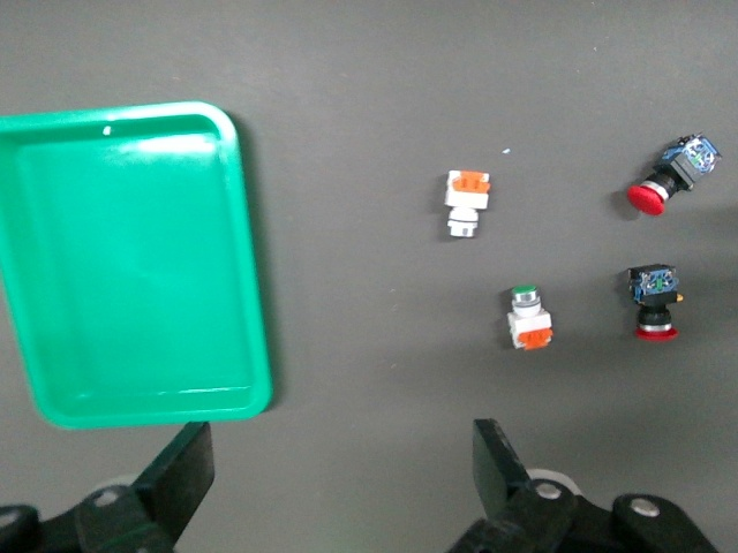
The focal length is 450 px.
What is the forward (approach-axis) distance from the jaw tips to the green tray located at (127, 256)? Roughly 0.320 meters ahead of the tips.
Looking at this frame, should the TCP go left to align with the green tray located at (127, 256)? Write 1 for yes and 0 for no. 1
